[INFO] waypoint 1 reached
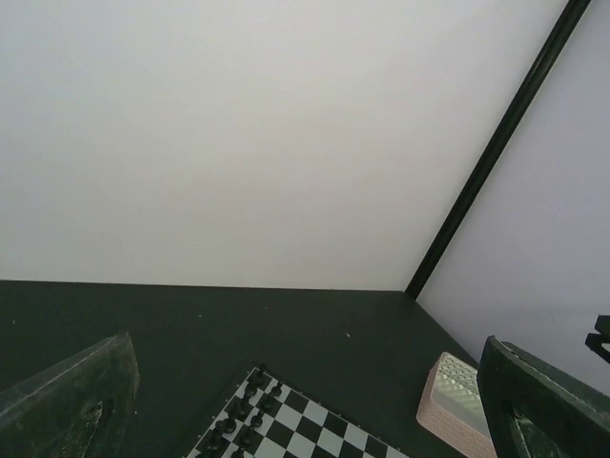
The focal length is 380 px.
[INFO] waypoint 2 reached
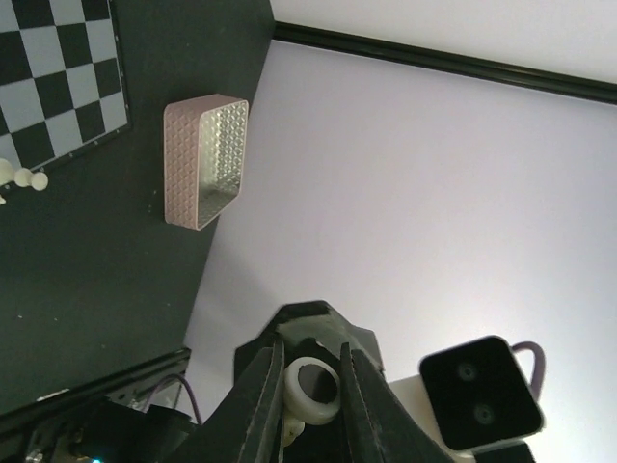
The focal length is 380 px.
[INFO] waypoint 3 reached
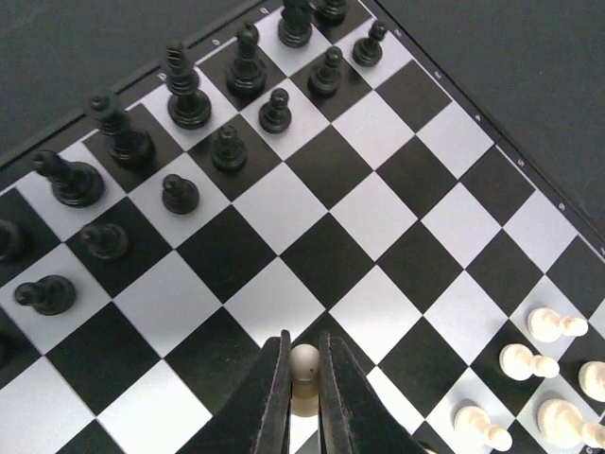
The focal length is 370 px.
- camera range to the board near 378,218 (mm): 176
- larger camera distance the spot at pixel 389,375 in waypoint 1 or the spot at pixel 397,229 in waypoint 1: spot at pixel 397,229 in waypoint 1
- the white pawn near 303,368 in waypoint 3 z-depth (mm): 105
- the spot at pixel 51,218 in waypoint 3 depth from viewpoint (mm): 153
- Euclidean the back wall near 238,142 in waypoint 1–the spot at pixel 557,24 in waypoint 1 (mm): 745
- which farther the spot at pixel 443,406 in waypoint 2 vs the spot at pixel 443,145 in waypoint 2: spot at pixel 443,145 in waypoint 2
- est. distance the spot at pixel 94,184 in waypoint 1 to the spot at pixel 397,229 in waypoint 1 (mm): 673
